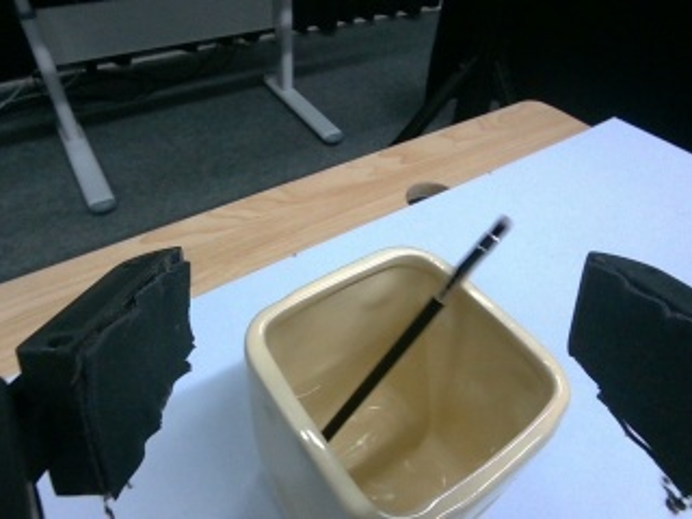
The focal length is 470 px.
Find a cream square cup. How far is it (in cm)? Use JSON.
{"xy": [457, 418], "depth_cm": 20.4}
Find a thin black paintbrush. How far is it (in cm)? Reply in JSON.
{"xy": [379, 368], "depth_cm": 20.1}
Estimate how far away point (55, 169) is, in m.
1.401
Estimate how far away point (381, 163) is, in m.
0.449
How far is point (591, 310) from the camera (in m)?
0.093
